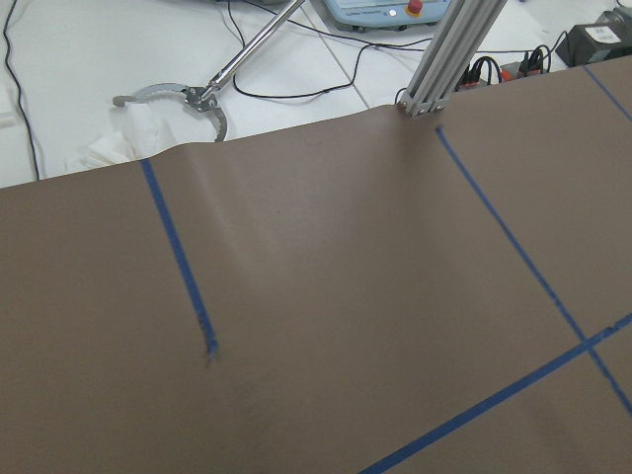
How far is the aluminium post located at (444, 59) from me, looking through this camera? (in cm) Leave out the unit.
59.2
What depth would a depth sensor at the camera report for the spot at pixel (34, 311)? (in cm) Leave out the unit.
41.7
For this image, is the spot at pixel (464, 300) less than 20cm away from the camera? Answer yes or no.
No
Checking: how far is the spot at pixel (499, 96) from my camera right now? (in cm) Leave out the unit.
74.0
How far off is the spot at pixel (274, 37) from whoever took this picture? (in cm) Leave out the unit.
84.7
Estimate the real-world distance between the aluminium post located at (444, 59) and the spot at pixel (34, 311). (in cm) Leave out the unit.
54.6
